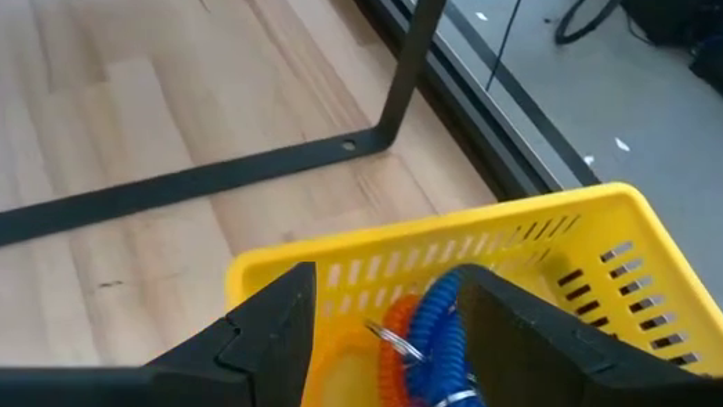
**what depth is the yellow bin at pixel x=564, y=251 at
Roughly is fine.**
The yellow bin at pixel x=564, y=251 sits about 0.19 meters away.

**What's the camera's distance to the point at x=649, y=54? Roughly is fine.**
Maybe 1.79 meters.

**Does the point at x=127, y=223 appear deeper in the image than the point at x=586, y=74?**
No.

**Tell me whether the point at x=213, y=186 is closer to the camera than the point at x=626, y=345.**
No.

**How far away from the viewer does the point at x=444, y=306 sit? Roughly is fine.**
Approximately 0.16 meters.

